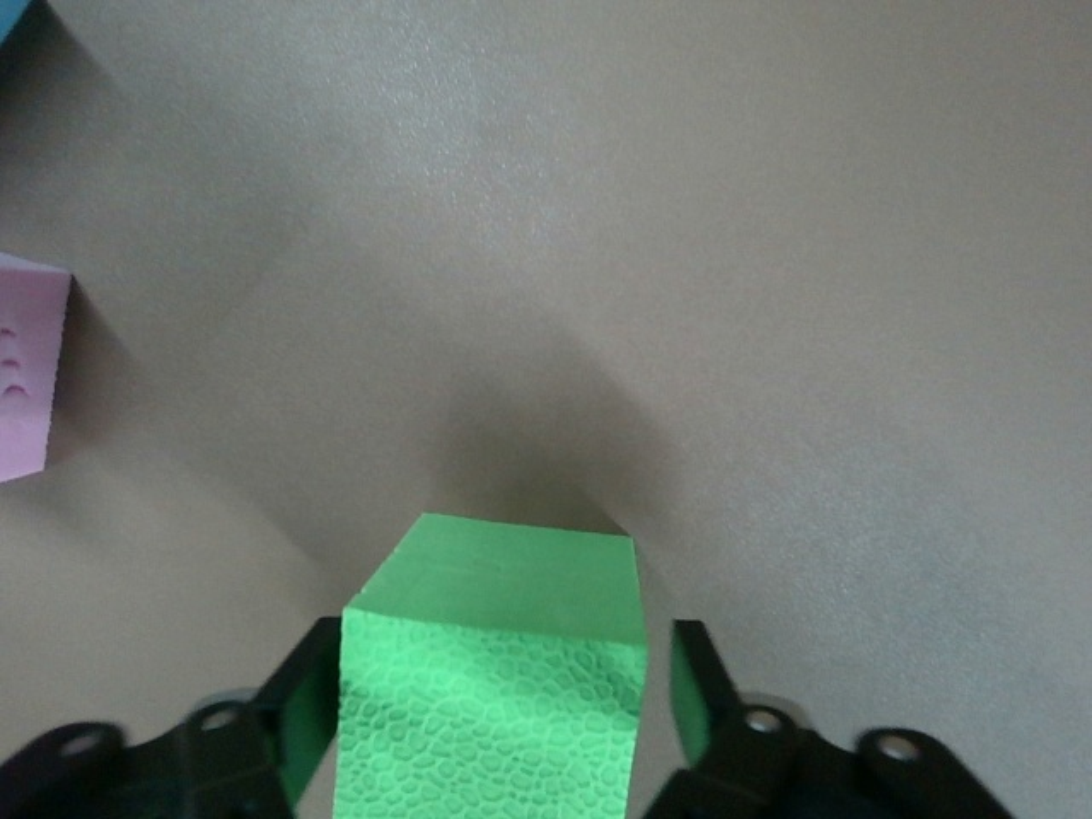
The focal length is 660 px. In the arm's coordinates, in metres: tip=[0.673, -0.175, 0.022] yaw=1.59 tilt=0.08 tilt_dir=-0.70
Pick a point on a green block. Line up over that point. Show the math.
Green block: at (492, 685)
Spot straight below the gripper: (509, 666)
Offset right in the picture ~ 0.001 m
Offset up in the picture ~ 0.015 m (measured parallel to the ground, though from here the point appears below the landing spot)
Picture right, in the arm's axes = (cos(yaw), sin(yaw)) = (cos(1.59), sin(1.59)) = (-0.019, 1.000)
Picture up, in the arm's axes = (-sin(yaw), cos(yaw)) = (-1.000, -0.019)
Move = offset right * picture right + offset up * picture up = 0.001 * (-0.019, 1.000) + 0.015 * (-1.000, -0.019) = (-0.015, 0.001) m
Goal = tip + move = (0.673, -0.175) + (-0.015, 0.001) = (0.658, -0.174) m
Distance to move = sqrt((-0.015)**2 + 0.001**2) = 0.015 m
Lined up to begin with (within 0.02 m)? 0.015 < 0.02, so yes
